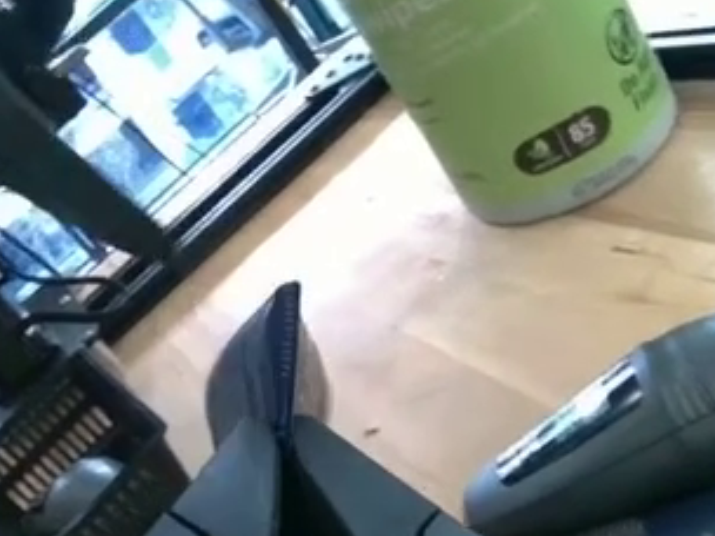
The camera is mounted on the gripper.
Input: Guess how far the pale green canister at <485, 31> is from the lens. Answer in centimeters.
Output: 32.6 cm.
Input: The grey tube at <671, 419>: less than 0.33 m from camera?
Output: Yes.
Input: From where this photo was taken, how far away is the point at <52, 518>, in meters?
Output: The point at <52, 518> sits about 0.330 m away.
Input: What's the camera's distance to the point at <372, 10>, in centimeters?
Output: The camera is 33.4 cm from the point at <372, 10>.
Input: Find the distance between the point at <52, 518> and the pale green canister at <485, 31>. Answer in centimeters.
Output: Straight line: 28.5 cm.
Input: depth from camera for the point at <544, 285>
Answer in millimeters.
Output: About 345 mm from the camera.
